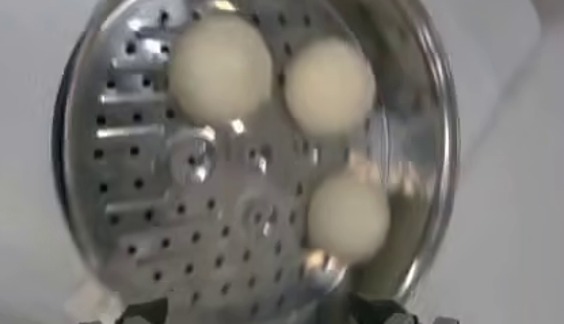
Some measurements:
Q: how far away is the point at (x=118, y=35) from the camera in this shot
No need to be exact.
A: about 302 millimetres
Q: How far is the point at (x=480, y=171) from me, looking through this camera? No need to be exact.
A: about 686 millimetres
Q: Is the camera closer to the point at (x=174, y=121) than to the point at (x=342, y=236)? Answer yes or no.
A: yes
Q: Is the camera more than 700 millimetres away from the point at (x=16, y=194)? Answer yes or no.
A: no
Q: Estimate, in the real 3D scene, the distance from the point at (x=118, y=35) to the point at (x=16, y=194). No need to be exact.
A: about 200 millimetres
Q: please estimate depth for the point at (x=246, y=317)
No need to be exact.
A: about 354 millimetres
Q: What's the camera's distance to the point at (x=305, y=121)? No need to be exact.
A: about 367 millimetres
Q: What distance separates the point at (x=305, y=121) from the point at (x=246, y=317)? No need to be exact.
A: about 166 millimetres
